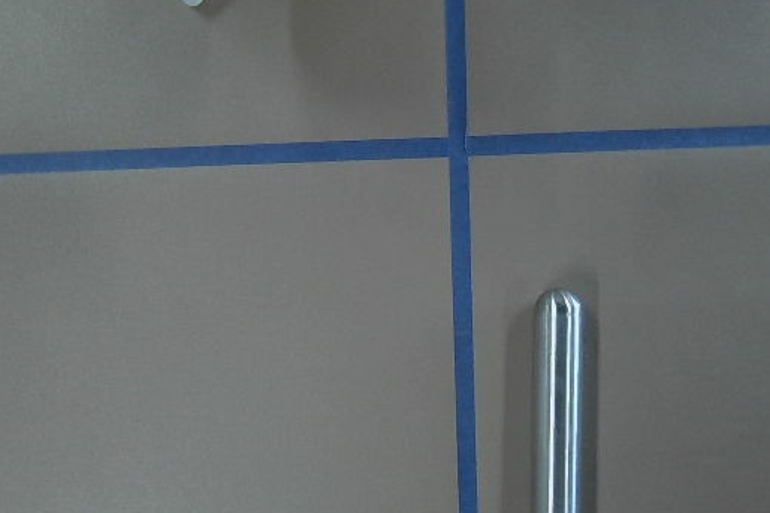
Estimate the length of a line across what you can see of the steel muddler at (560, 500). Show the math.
Physical size ~ 2.5 cm
Edges: (534, 500), (583, 501)
Apparent size = sqrt((583 - 534)**2 + (501 - 500)**2) = 49 px
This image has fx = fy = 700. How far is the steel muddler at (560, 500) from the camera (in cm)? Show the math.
Distance = focal length * physical size / apparent size = 700 * 2.5 / 49 = 35.7 cm
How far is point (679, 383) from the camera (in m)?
0.36
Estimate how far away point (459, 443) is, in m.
0.36
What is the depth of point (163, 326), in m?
0.36
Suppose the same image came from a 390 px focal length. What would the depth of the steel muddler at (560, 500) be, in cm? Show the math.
Distance = focal length * physical size / apparent size = 390 * 2.5 / 49 = 19.9 cm
